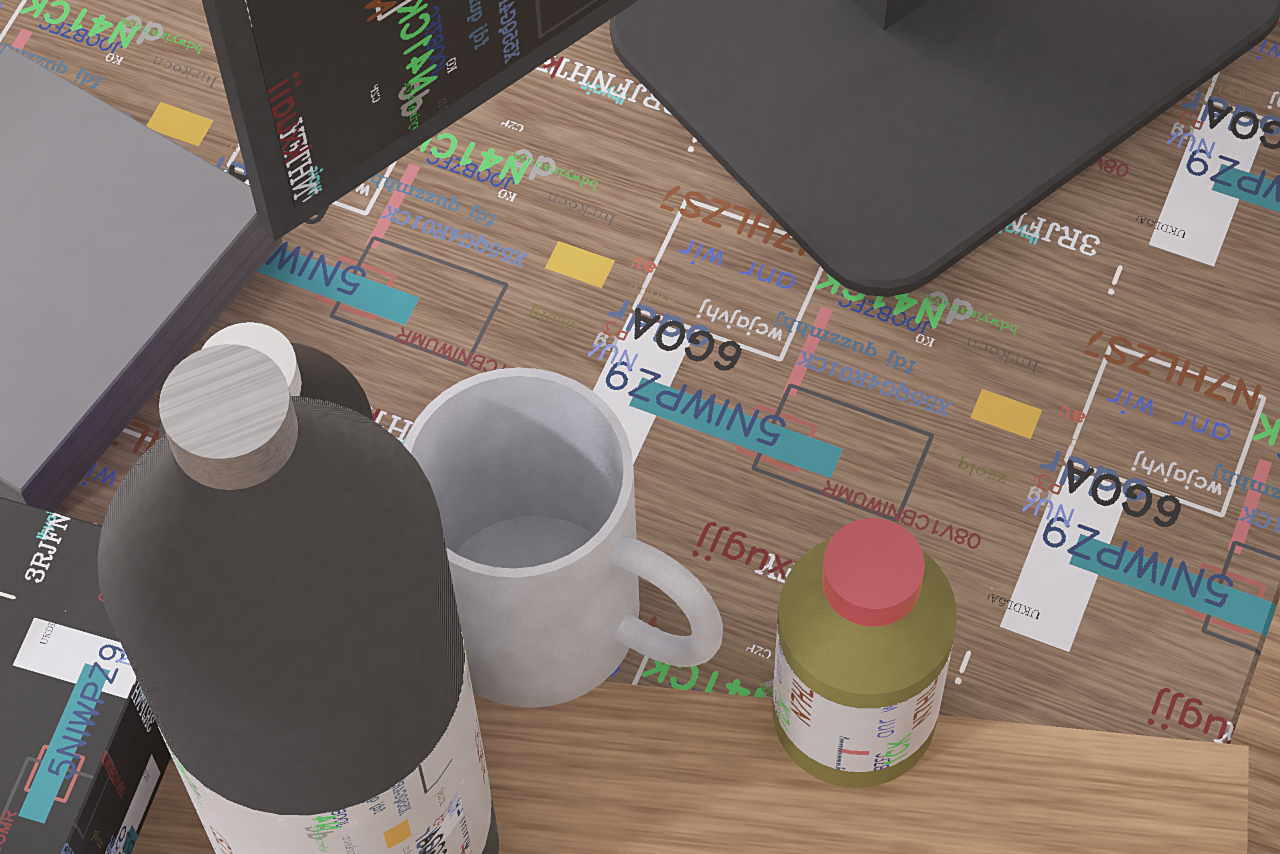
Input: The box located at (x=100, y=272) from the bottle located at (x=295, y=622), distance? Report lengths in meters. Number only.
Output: 0.343
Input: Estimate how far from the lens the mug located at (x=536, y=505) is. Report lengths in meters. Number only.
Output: 0.964
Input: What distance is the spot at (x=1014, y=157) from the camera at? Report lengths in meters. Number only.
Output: 1.030
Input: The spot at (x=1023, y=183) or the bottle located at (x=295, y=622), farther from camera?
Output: spot at (x=1023, y=183)
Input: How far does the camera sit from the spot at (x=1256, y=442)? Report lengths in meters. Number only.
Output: 0.985
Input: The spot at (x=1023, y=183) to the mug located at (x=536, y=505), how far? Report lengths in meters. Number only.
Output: 0.219
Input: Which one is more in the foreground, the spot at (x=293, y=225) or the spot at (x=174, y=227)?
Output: spot at (x=293, y=225)
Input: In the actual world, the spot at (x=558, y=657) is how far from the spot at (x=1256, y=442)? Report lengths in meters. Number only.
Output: 0.264
